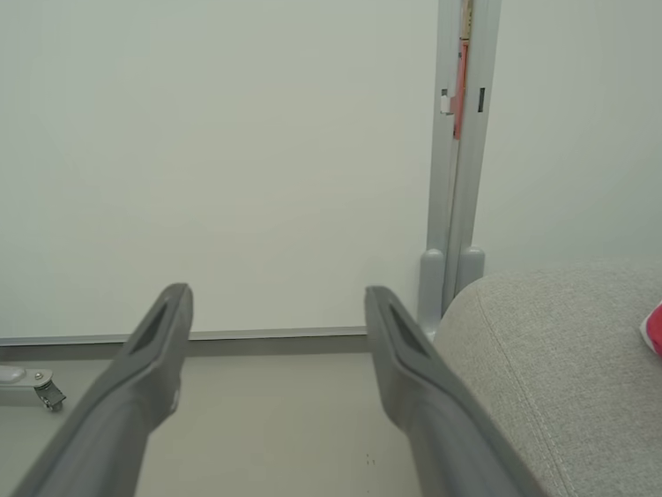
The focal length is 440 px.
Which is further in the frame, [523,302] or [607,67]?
[607,67]

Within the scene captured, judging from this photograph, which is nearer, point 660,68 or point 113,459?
point 113,459

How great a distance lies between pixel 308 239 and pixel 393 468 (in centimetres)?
39.0

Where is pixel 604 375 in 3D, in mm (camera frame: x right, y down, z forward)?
(196, 92, 339)

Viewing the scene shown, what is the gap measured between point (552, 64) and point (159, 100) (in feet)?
1.943

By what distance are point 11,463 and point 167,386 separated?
0.842 metres

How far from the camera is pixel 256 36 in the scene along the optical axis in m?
0.641

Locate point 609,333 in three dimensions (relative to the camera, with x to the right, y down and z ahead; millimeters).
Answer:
(221, 68, 377)

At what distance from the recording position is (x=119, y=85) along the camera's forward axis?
2.139 ft

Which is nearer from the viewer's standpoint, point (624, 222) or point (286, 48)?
point (286, 48)

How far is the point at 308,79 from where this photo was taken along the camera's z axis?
2.198 feet

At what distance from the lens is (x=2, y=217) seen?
28.67 inches

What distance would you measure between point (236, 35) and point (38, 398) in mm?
785

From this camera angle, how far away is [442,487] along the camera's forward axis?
2.63 inches

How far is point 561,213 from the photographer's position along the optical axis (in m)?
0.777

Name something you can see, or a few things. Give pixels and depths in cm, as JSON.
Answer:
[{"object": "seat", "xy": [580, 404], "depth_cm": 32.4}]

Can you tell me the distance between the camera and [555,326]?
1.313 ft

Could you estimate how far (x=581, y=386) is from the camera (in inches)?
13.30
